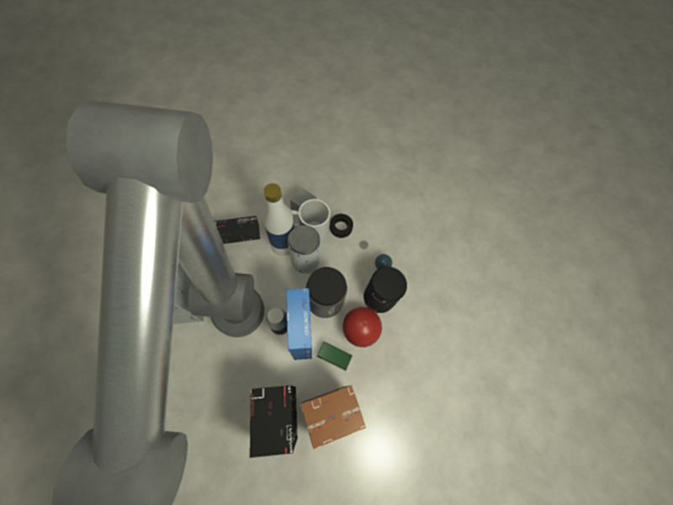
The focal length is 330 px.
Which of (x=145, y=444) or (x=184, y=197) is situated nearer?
(x=184, y=197)

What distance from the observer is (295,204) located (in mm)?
789

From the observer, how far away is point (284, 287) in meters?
0.749

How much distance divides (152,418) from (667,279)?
1.128 metres

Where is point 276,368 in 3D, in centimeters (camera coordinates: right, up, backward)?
(-12.4, -23.9, -68.1)

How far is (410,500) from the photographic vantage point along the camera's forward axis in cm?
60.8

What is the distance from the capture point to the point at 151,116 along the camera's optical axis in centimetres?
27.8

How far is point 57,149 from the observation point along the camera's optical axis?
0.852 m

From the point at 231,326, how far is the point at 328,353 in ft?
0.673

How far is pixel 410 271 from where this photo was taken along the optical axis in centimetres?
78.4

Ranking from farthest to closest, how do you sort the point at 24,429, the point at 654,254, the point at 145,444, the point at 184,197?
the point at 654,254 > the point at 24,429 > the point at 145,444 > the point at 184,197

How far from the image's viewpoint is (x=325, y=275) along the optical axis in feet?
2.099

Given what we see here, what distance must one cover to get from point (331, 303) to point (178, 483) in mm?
342

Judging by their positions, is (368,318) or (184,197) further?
(368,318)

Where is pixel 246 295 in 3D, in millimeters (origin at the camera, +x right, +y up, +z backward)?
(-157, -76, -576)

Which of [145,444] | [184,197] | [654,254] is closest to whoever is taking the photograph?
[184,197]

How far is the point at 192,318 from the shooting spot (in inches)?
26.52

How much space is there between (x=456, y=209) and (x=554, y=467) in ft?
1.918

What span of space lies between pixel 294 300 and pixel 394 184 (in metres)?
0.479

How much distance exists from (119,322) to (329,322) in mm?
472

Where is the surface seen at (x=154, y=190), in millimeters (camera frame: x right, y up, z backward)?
(-161, 55, -291)

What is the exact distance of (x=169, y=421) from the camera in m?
0.631
